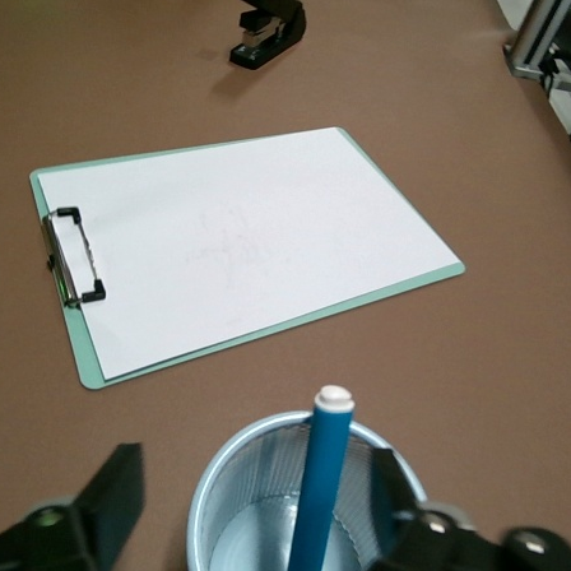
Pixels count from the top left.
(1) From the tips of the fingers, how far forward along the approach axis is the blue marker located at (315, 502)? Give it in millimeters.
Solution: 24 millimeters
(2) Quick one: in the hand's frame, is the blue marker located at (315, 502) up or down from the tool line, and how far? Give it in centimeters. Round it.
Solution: down 3 centimeters
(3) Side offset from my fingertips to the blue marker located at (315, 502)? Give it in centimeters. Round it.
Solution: right 2 centimeters
